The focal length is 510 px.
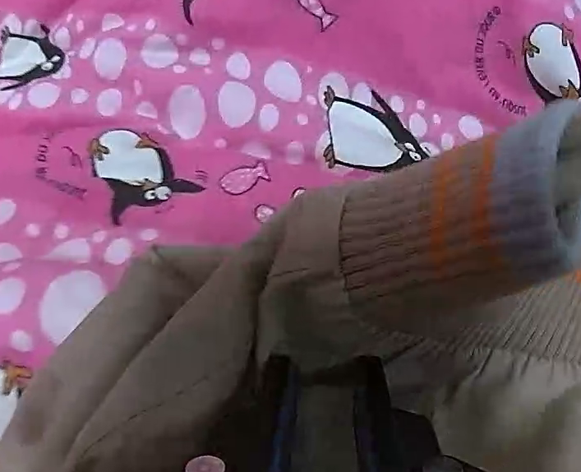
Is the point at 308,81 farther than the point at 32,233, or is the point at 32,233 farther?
the point at 308,81

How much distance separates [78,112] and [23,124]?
0.091ft

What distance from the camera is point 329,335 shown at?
117 millimetres

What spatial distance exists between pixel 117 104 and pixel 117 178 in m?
0.043

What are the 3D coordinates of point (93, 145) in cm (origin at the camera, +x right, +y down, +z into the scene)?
(-8.5, -3.9, 20.4)

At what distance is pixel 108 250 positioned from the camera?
0.159 metres

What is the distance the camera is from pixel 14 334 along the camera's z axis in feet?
0.415

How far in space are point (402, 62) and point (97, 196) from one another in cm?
15.2

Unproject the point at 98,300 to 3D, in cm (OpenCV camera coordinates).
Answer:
(-5.6, 1.8, 13.9)

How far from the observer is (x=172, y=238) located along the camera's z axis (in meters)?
0.179

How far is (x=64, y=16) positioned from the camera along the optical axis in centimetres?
23.2

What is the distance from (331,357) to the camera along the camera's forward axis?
0.387 ft

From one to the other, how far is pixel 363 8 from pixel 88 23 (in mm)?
138

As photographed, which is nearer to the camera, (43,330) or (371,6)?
(43,330)

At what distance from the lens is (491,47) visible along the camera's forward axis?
220 mm

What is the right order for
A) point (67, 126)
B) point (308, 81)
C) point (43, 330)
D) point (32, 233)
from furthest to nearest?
point (308, 81) → point (67, 126) → point (32, 233) → point (43, 330)

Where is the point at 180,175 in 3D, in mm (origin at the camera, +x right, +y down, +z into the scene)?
(-46, -25, 208)

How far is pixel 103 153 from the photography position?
203 mm

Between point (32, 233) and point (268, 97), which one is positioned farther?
point (268, 97)

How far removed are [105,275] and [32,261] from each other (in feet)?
0.081

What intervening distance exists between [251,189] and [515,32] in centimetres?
14.8

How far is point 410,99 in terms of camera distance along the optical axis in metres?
0.237

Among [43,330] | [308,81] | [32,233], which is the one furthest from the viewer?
[308,81]
